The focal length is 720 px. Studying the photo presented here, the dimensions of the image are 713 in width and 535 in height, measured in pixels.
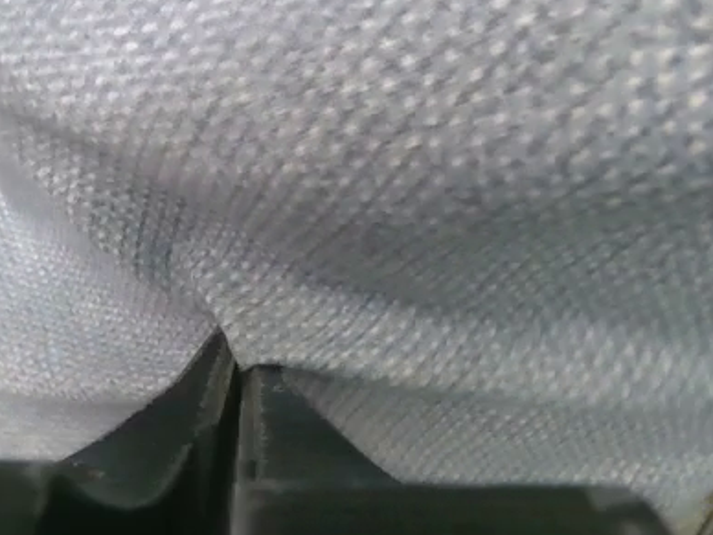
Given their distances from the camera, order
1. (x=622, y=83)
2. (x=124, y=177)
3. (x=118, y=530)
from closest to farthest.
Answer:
(x=118, y=530) → (x=622, y=83) → (x=124, y=177)

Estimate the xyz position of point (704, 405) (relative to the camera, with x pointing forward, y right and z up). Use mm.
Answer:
(121, 55, -22)

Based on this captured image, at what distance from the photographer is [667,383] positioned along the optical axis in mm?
118

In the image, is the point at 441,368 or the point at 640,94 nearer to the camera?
the point at 640,94

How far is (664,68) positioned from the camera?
0.246 ft

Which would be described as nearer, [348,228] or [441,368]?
[348,228]

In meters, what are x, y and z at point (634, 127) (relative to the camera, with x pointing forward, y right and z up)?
(0.078, 0.029, 0.015)

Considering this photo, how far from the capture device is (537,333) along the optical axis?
11.4 centimetres

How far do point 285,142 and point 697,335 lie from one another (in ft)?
0.22

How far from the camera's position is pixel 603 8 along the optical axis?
0.242 feet

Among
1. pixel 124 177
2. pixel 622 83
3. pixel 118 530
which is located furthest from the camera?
pixel 124 177

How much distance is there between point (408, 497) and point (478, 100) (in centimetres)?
5.5

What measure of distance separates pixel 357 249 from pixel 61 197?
0.05 meters

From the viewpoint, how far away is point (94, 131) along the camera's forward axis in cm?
9.2

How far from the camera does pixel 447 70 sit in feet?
0.26

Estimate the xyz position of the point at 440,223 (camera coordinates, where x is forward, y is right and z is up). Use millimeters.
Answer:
(92, 10, 6)

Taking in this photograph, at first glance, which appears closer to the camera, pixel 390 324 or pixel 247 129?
pixel 247 129

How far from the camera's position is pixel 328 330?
115 millimetres

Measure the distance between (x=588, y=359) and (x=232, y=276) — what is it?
5.7 centimetres

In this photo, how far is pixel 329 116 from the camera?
3.28 inches

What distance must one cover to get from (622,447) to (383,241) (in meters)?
0.07

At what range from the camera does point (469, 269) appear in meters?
0.10

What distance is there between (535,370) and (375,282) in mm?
30
